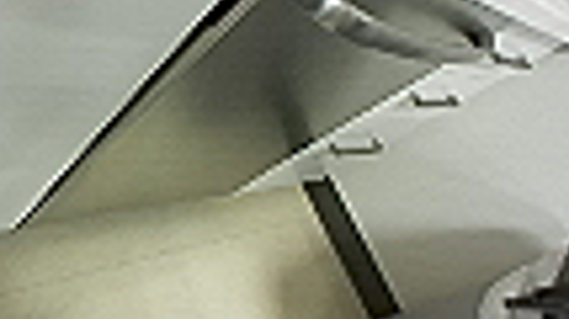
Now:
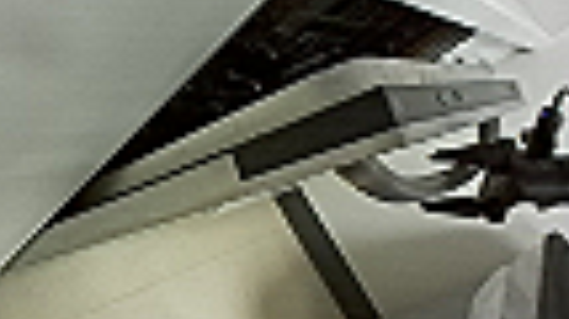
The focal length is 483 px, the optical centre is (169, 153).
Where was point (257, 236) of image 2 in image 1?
[284, 221]
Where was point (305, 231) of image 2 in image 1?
[332, 220]
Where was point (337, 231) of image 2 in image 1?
[364, 223]
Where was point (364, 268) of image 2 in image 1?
[389, 265]
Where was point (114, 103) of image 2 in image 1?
[131, 39]
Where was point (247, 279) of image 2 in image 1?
[268, 259]
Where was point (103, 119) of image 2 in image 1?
[122, 55]
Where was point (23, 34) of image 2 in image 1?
out of view
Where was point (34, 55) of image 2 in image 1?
out of view
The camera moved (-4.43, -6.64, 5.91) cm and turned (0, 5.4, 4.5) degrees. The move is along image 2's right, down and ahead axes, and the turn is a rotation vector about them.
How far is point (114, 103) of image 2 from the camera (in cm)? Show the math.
Same point in image 1: (131, 39)
Lens distortion: small
With the camera's turn undone = (131, 39) rotated by (0, -5.4, -4.5) degrees = (76, 43)
Disparity in y = 43 − 103 = -60 px
Pixels from centre = 43 − 153 = -110 px
Depth = (focal length × move down − pixels from centre × move ahead) ÷ disparity = (483 × (-6.64) − (-110) × 5.91) ÷ (-60) = (-3207.12 − (-650.1)) ÷ (-60) = -2557.02 ÷ (-60) = 42.6 cm
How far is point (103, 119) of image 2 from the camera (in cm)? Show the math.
Same point in image 1: (122, 55)
Lens distortion: small
With the camera's turn undone = (122, 55) rotated by (0, -5.4, -4.5) degrees = (68, 59)
Disparity in y = 59 − 119 = -60 px
Pixels from centre = 59 − 153 = -94 px
Depth = (focal length × move down − pixels from centre × move ahead) ÷ disparity = (483 × (-6.64) − (-94) × 5.91) ÷ (-60) = (-3207.12 − (-555.54)) ÷ (-60) = -2651.58 ÷ (-60) = 44.2 cm
